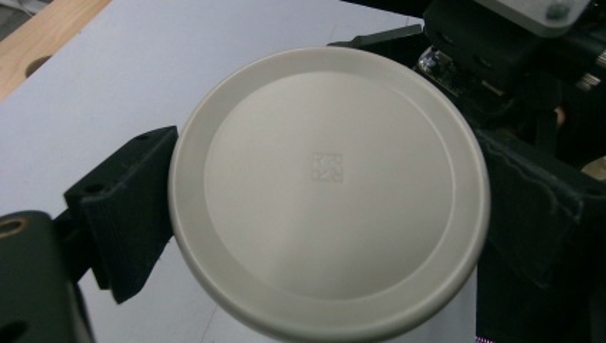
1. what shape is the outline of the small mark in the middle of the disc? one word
square
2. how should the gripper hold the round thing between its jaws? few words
by opposite sides of the rim
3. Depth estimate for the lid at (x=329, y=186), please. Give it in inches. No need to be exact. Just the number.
3
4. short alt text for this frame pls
Round off-white disc between black gripper jaws
